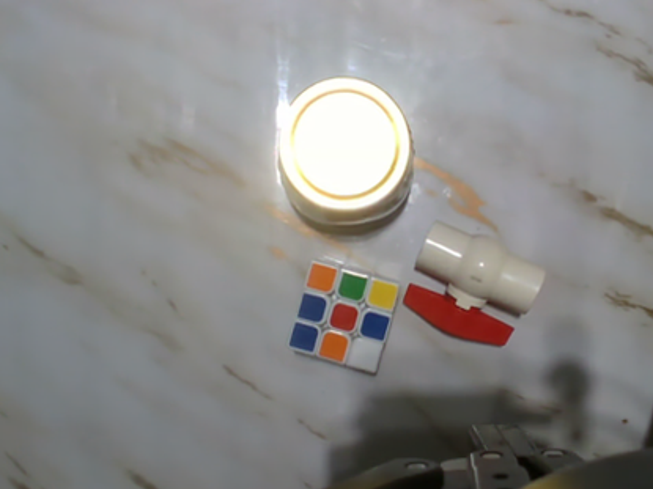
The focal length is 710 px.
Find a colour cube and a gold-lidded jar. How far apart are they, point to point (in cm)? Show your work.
Colour cube: at (345, 313), depth ~ 41.4 cm
Gold-lidded jar: at (345, 150), depth ~ 37.9 cm
Gap across the image ~ 8.9 cm
Depth gap = 41.4 - 37.9 = 3.5 cm
Straight-line distance = sqrt(gap across the image**2 + depth gap**2) = sqrt(8.9**2 + 3.5**2) = 9.6 cm
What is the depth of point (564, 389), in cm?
47.2
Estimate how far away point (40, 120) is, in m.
0.460
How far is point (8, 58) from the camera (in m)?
0.458
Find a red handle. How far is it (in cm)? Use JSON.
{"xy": [460, 316], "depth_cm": 45.7}
